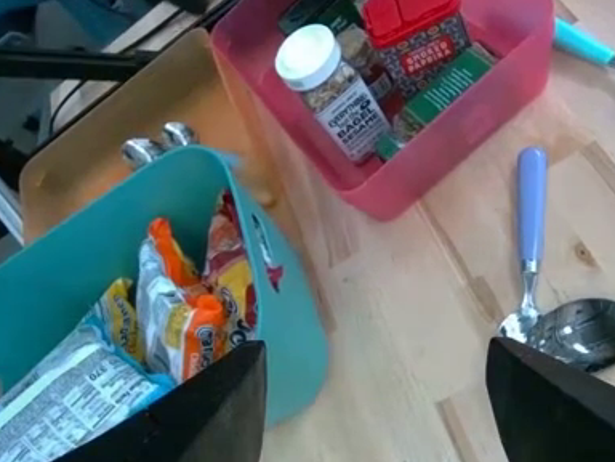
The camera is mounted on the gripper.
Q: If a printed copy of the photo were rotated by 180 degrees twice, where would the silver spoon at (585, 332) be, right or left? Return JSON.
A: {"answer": "right"}
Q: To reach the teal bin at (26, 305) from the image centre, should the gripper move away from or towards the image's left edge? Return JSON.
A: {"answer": "towards"}
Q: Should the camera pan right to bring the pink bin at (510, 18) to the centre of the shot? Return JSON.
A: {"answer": "yes"}
